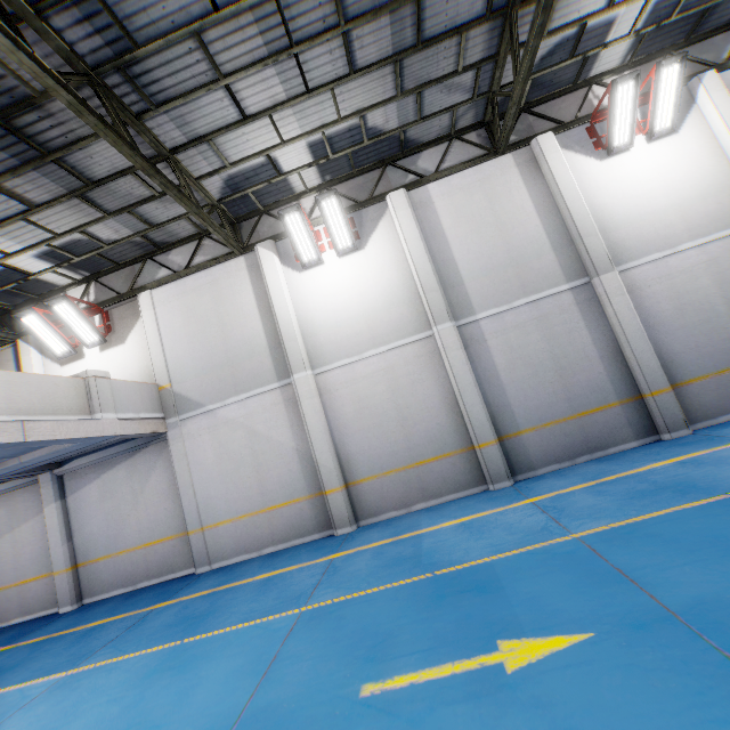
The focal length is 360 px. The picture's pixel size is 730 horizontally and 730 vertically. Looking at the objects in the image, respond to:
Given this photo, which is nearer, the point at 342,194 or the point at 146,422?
the point at 146,422

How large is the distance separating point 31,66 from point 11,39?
28 centimetres

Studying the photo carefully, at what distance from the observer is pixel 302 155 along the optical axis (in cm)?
920

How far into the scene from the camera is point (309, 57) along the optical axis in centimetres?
695

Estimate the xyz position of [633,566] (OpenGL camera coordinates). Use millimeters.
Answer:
(2852, -2137, -3875)

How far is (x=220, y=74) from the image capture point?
6684 mm

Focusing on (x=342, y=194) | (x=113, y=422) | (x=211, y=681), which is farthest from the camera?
(x=342, y=194)

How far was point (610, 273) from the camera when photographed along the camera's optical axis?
871 centimetres

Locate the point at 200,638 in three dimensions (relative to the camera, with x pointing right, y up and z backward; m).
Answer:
(-2.49, -4.13, -5.51)

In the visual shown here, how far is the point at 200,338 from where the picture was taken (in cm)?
1036

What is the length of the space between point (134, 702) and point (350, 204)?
10615 mm

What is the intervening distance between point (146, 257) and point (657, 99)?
45.9 feet

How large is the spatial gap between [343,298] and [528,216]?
523 cm

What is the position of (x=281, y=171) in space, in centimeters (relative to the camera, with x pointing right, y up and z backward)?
(-218, 503, -950)

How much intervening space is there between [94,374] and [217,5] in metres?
7.47

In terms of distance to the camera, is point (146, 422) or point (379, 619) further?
point (146, 422)

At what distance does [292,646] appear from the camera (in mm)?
4445

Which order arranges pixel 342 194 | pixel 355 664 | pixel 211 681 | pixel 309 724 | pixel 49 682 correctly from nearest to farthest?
pixel 309 724 → pixel 355 664 → pixel 211 681 → pixel 49 682 → pixel 342 194

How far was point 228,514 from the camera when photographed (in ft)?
31.4

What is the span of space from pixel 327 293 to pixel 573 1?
26.3ft

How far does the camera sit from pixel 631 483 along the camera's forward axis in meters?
6.25

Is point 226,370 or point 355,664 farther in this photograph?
point 226,370

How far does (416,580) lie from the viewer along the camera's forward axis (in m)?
5.16
